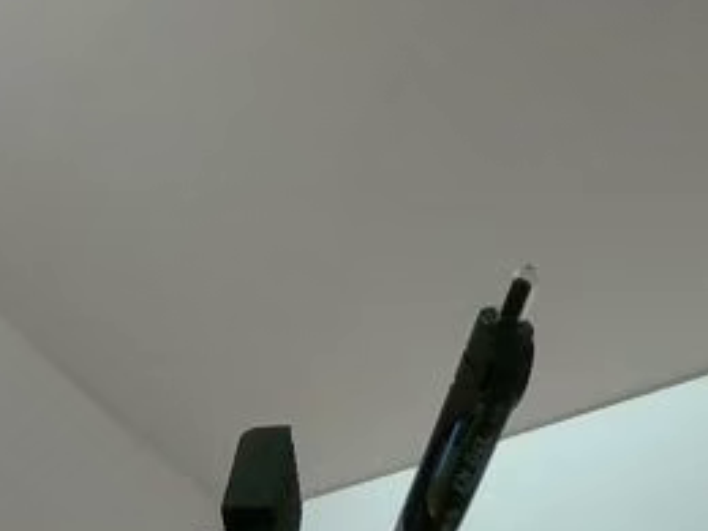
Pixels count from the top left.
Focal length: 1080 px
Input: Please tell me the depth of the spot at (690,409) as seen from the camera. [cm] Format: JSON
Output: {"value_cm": 55.4}
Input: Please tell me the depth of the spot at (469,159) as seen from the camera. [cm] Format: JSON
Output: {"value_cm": 53.9}
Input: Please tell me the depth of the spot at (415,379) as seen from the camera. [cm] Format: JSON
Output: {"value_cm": 71.6}
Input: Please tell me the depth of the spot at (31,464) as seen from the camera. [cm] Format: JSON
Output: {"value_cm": 92.8}
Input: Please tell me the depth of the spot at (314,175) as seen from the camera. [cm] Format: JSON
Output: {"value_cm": 61.4}
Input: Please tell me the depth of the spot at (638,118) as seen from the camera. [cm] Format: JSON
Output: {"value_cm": 46.3}
